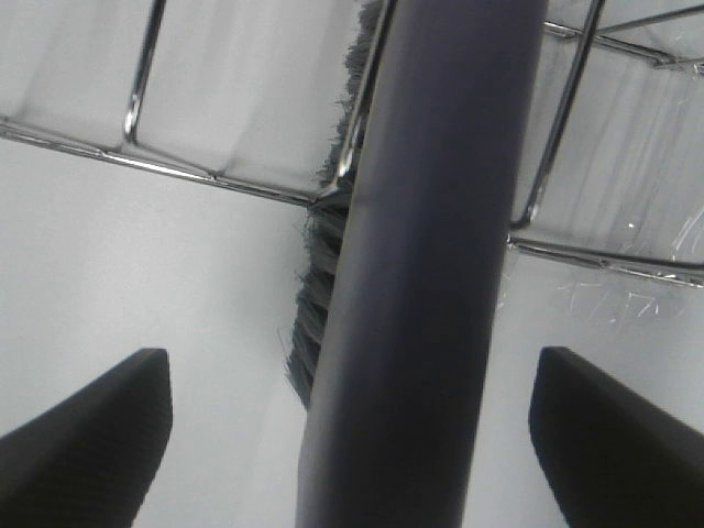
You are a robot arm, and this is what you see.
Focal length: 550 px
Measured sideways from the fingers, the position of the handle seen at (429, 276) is 1.2 centimetres right.
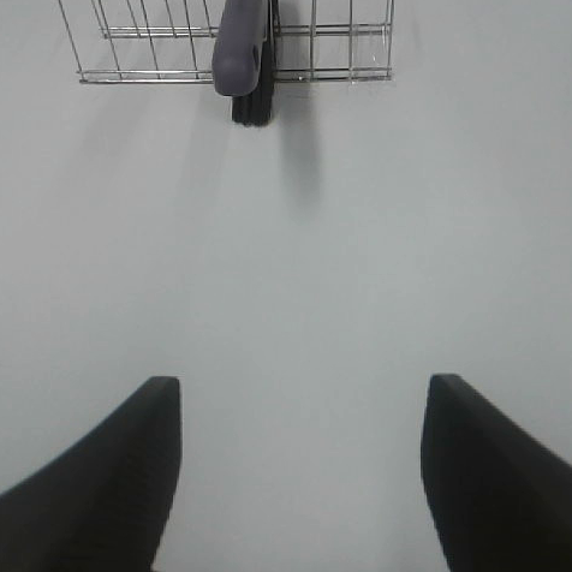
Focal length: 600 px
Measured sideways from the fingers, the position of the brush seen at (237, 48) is 3.1 centimetres left.
